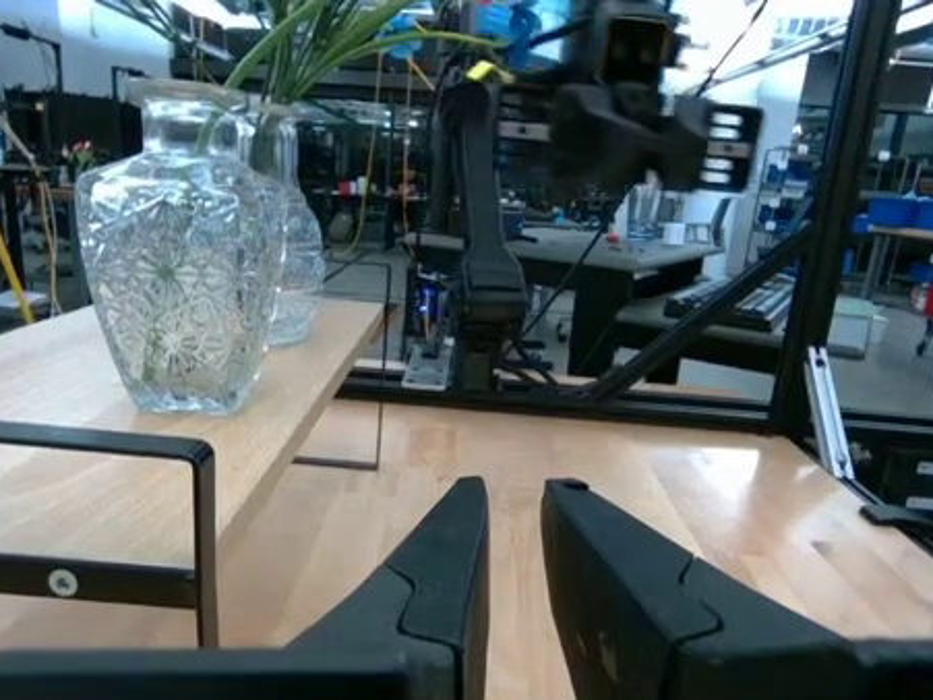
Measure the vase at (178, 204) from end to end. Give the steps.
Actual size ≈ 12.9 cm
Edge pixels: (172, 411), (183, 82)
Size in the image = sqrt((183 - 172)^2 + (411 - 82)^2) = 329 px
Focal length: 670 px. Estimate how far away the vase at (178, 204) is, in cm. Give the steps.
Depth = focal length * actual size / size in the image = 670 * 12.9 / 329 = 26.3 cm
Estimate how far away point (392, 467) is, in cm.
60.8
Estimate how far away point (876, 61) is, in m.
0.662
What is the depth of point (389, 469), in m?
0.603
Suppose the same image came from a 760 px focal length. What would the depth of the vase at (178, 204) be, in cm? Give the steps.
Depth = focal length * actual size / size in the image = 760 * 12.9 / 329 = 29.8 cm
